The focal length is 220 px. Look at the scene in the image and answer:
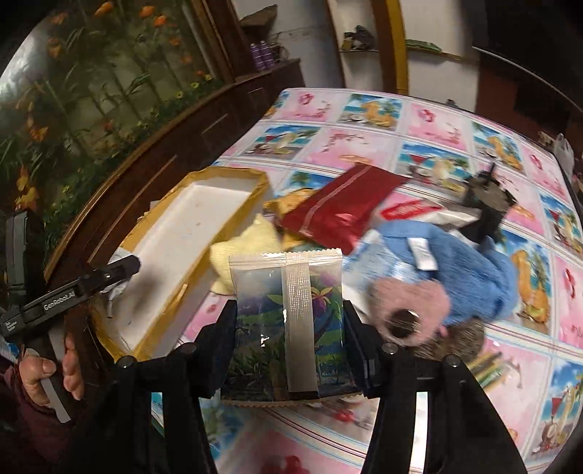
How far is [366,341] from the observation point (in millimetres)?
78

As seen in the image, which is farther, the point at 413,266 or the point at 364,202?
the point at 364,202

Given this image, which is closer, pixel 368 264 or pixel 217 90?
pixel 368 264

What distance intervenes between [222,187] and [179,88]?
101.4 centimetres

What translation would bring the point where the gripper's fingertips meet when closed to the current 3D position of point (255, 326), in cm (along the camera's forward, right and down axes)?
(-3.4, -1.6, -0.1)

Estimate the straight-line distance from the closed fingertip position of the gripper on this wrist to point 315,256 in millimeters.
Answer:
43

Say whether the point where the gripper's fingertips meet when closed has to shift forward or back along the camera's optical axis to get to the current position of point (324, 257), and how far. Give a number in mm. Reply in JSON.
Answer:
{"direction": "back", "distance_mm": 25}

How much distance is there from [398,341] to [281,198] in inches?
7.61

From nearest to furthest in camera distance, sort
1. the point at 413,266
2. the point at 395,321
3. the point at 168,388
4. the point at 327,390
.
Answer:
the point at 168,388 → the point at 327,390 → the point at 395,321 → the point at 413,266

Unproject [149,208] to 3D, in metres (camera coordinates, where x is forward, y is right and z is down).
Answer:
(0.904, -0.657, -0.182)

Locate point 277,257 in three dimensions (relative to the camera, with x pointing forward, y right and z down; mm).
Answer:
(103, -5, 5)

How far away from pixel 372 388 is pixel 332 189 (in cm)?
20.8

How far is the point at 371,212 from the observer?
0.21 meters

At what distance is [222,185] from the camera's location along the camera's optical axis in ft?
1.13

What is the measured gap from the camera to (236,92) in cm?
108.6

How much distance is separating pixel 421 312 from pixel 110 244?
42.70 inches

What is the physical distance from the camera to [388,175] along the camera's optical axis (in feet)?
0.83

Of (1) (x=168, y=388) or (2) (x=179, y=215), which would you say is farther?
(2) (x=179, y=215)

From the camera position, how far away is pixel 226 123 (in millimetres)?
1142

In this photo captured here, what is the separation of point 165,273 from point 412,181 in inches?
14.17

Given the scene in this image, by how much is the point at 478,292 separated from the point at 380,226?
108mm

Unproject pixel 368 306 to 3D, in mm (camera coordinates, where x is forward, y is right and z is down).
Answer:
(164, 62, 46)

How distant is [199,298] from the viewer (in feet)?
0.74

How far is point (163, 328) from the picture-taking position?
0.18 m

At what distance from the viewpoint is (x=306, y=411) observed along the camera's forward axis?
0.15 metres

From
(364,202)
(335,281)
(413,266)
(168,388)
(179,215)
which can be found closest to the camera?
(168,388)

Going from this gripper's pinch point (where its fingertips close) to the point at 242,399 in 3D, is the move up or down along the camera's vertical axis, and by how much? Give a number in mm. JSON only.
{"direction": "down", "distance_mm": 28}
